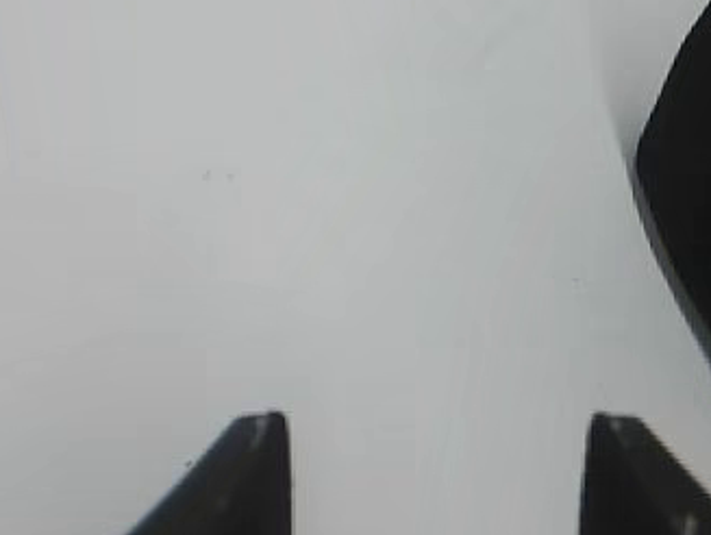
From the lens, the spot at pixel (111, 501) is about 358 mm away.
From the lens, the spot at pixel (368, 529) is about 358 mm away.
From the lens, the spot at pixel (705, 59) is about 411 mm away.
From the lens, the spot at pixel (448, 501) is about 366 mm away.
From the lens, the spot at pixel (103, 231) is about 432 mm away.
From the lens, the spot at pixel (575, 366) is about 406 mm away.
